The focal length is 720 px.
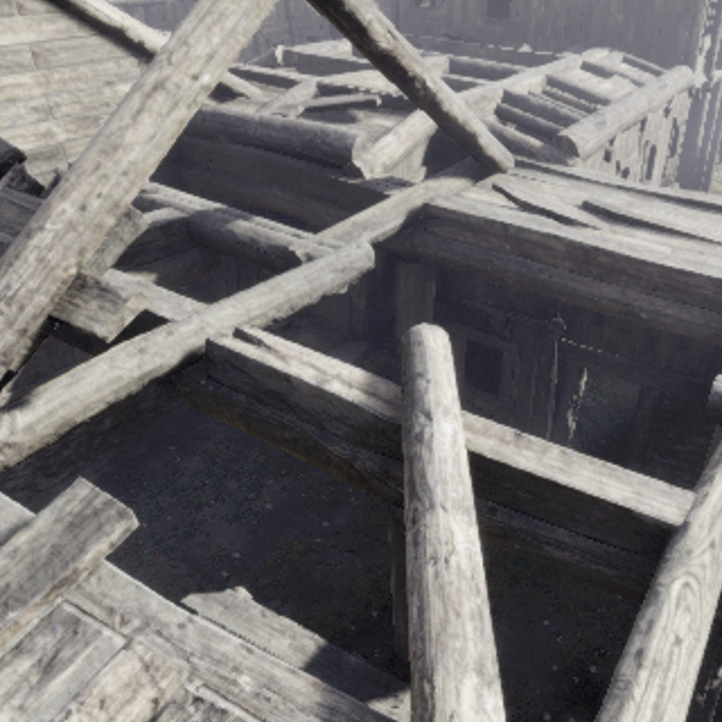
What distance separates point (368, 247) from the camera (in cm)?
836

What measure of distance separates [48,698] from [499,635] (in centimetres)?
774

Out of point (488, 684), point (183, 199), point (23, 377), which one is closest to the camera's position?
point (488, 684)

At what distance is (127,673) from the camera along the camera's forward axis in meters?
3.78

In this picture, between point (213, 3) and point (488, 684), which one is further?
point (213, 3)

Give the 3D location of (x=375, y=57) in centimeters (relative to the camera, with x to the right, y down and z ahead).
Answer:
(22, -320, 796)

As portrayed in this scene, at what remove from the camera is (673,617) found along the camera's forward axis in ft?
12.1

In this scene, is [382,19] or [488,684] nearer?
[488,684]

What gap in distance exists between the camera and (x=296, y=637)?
293 inches

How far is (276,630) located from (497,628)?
4.12m

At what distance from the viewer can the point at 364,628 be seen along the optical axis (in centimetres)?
1047

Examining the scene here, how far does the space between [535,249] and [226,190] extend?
5.16 metres

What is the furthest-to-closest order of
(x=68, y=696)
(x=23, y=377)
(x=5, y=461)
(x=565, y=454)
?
1. (x=23, y=377)
2. (x=5, y=461)
3. (x=565, y=454)
4. (x=68, y=696)

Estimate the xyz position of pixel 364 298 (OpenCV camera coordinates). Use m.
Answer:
(0.13, -0.91, 11.10)

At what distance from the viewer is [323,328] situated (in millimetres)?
11800

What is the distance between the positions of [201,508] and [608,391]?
27.8 ft

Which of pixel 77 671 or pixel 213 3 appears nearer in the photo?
pixel 77 671

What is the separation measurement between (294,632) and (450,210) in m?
5.33

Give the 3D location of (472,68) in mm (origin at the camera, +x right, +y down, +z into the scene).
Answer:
(2468, -6157, 15506)

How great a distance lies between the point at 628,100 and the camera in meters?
13.3

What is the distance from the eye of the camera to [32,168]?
10429 mm

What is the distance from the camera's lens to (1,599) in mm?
4148

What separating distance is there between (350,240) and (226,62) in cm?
264
